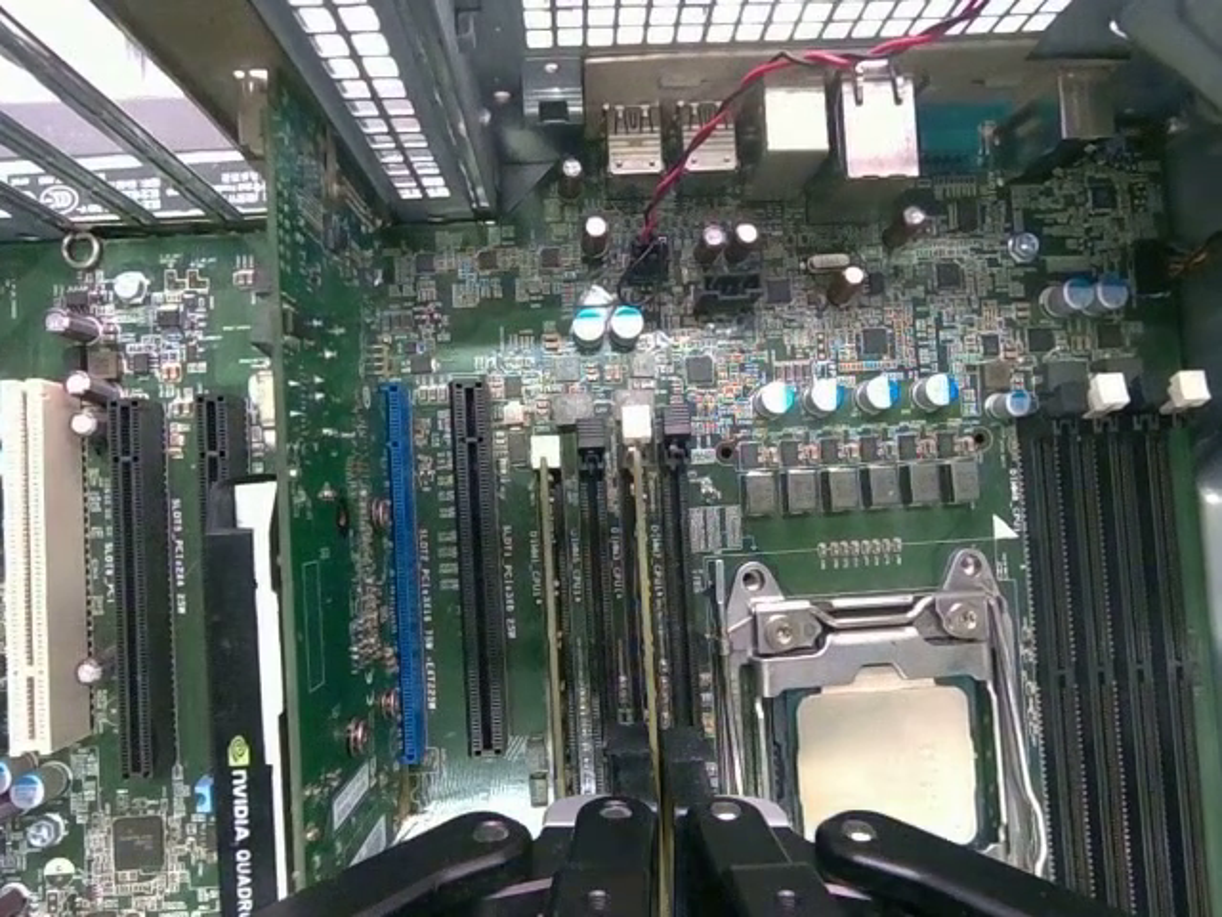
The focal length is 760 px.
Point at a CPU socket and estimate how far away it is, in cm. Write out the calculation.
Location: (888, 709)
Edge pixels: (720, 727), (1023, 711)
Apparent size = √((1023 − 720)² + (727 − 711)²) = 303 px
Real size ≈ 7.6 cm
Depth = focal length × real size / apparent size = 760 × 7.6 / 303 = 19.1 cm
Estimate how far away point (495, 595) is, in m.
0.186
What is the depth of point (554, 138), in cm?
18.3
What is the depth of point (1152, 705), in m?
0.190
